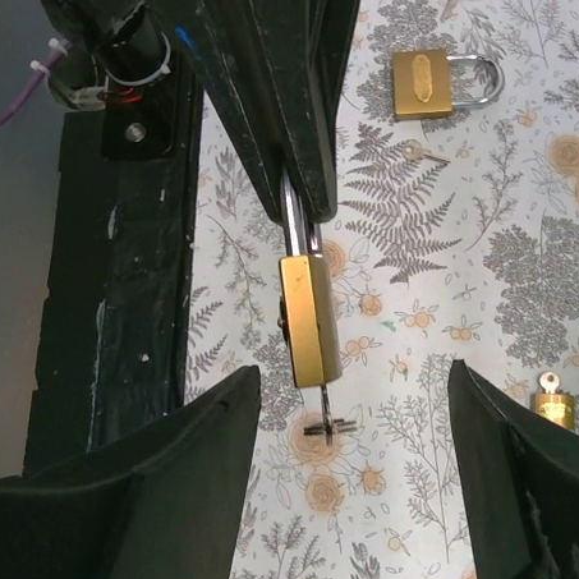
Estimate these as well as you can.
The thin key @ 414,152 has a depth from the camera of 17.7in.
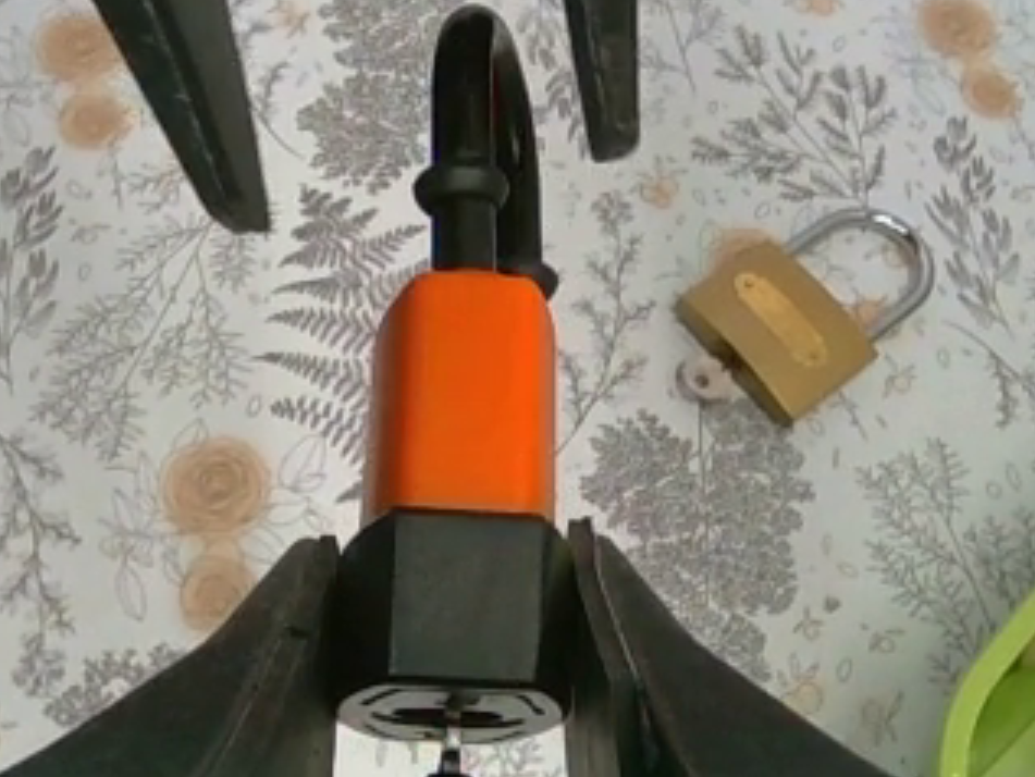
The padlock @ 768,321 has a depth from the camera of 19.9in.
